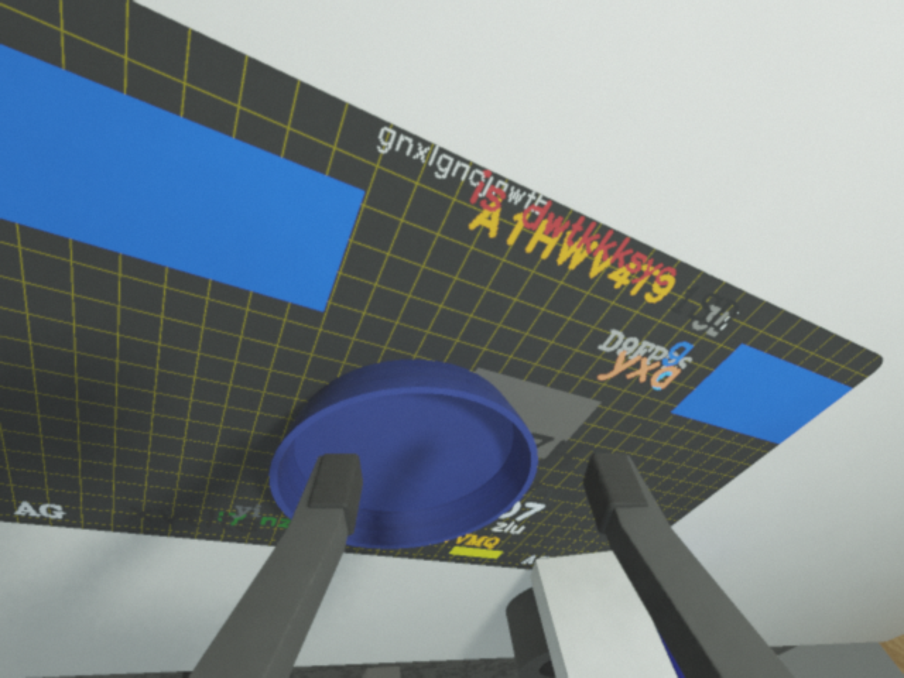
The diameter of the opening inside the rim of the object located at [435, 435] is 12.4 centimeters.
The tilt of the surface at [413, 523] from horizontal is 75°.
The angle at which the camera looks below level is 52°.
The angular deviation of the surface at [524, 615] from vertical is 0°.
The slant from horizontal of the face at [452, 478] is 0°.
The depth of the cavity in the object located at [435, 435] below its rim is 1.9 centimeters.
